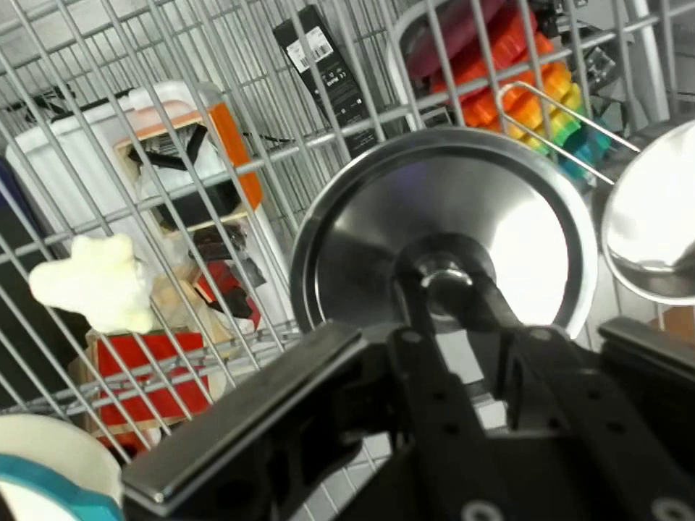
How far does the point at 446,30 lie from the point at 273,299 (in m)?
0.43

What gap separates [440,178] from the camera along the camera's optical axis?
0.18m

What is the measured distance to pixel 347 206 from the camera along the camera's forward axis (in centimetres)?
18.8

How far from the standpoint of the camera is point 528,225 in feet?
0.61

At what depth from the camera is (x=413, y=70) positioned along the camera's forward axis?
638mm

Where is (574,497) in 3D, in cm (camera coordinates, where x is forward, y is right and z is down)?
(8.1, 3.5, 3.6)

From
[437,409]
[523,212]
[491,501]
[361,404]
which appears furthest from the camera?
[523,212]

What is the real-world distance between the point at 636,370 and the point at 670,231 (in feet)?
0.67

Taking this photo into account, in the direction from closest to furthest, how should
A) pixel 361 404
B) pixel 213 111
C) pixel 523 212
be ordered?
pixel 361 404 → pixel 523 212 → pixel 213 111

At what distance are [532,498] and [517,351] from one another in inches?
1.69

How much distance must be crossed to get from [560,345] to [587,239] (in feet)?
0.24

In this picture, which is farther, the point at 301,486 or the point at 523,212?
the point at 523,212

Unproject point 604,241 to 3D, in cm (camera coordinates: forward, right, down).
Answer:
(25.8, 12.6, -0.9)

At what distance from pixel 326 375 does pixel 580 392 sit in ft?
0.16

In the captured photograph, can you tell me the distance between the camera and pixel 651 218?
27.5 cm

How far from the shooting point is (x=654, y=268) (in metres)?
0.29

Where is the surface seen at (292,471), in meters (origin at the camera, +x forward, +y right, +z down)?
(0.101, -0.010, 0.040)

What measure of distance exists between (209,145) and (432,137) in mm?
525

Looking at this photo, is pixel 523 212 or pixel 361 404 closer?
pixel 361 404

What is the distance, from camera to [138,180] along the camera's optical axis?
0.69 m

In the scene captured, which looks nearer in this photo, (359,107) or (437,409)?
(437,409)

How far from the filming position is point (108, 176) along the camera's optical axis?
720mm

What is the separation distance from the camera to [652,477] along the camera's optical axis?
2.90 inches
